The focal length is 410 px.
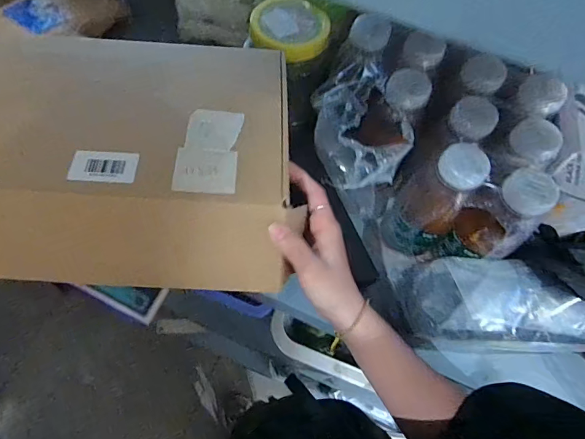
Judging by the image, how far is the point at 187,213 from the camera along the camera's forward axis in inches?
12.07

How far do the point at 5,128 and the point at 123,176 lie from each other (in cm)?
11.4

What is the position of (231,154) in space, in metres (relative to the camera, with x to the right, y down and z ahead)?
(-0.051, -0.054, 0.335)

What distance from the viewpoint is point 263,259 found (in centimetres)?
31.9

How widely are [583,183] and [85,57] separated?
505 millimetres

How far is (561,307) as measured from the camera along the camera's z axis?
0.408m

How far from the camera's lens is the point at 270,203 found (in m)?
0.313

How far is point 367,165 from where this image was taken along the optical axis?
1.208 ft

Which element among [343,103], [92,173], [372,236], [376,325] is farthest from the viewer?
[372,236]

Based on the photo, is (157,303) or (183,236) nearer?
(183,236)

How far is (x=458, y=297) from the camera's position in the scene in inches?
15.49

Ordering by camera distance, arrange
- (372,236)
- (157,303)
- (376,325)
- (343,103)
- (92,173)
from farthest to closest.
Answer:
(372,236), (157,303), (343,103), (376,325), (92,173)

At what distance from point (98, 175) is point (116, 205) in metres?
0.027

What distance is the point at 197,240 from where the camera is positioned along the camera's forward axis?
0.310m

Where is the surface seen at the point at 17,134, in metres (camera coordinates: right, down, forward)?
(-0.225, -0.069, 0.319)

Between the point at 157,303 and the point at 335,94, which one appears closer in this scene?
the point at 335,94

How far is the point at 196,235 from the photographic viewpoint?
0.310 m

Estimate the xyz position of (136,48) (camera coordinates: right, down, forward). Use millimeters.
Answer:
(-163, -178, 417)

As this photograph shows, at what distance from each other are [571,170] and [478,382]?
22.8 centimetres

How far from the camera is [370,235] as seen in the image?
500mm

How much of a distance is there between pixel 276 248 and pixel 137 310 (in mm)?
211

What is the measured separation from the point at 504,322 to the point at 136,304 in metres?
0.370
